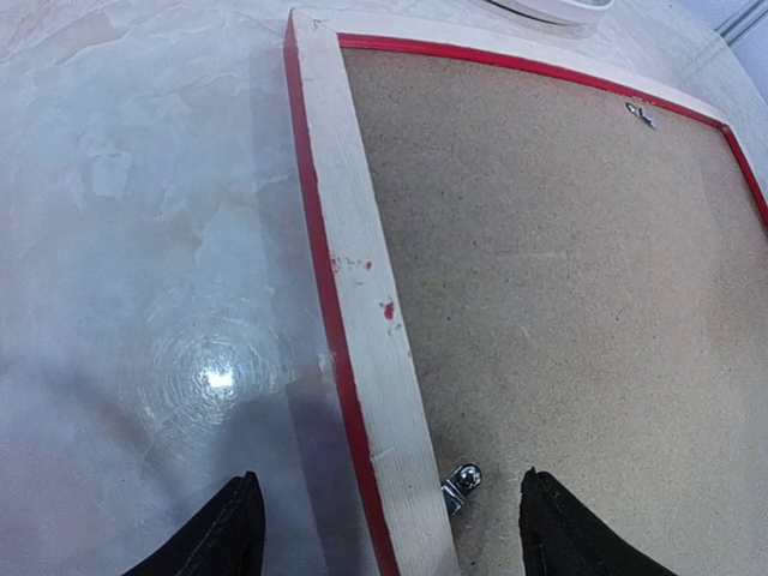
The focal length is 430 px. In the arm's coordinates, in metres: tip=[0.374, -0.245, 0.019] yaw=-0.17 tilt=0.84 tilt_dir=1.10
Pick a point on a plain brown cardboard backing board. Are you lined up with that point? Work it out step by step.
Plain brown cardboard backing board: at (577, 246)
Spot straight below the gripper: (390, 498)
Gap right in the picture ≈ 0.077 m
Gap up in the picture ≈ 0.078 m
Picture right, in the arm's axes = (cos(yaw), sin(yaw)) = (cos(-0.17), sin(-0.17)) = (0.986, -0.169)
Picture up, in the arm's axes = (-sin(yaw), cos(yaw)) = (0.169, 0.986)
Move = gap right × picture right + gap up × picture up = 0.077 × (0.986, -0.169) + 0.078 × (0.169, 0.986) = (0.089, 0.064) m
New position = tip + move = (0.374, -0.245) + (0.089, 0.064) = (0.463, -0.181) m
Distance to move = √(0.089² + 0.064²) = 0.110 m
Lined up (within 0.02 m)? 0.110 ≥ 0.02, so no
